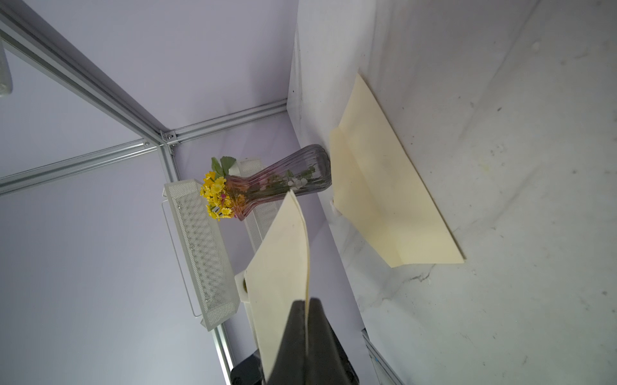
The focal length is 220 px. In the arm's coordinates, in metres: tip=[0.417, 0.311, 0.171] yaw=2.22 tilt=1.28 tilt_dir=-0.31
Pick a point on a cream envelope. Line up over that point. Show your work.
Cream envelope: pixel (384, 186)
Going straight down, the gripper lands at: (563, 199)
Offset right in the picture: about -0.099 m
Offset up in the picture: about -0.145 m (as if seen from straight overhead; perspective puts the point's pixel above the landing spot)
Picture right, in the arm's axes = (cos(yaw), sin(yaw)) = (cos(2.22), sin(2.22)) = (-0.605, 0.797)
Picture up, in the arm's axes = (-sin(yaw), cos(yaw)) = (-0.797, -0.605)
Move = offset right * picture right + offset up * picture up = -0.099 * (-0.605, 0.797) + (-0.145) * (-0.797, -0.605) = (0.175, 0.009) m
Goal = tip + move = (0.417, 0.311) + (0.175, 0.009) = (0.592, 0.320) m
Distance to move = sqrt(0.175^2 + 0.009^2) = 0.175 m
Already lined up (within 0.02 m)? 0.175 >= 0.02, so no
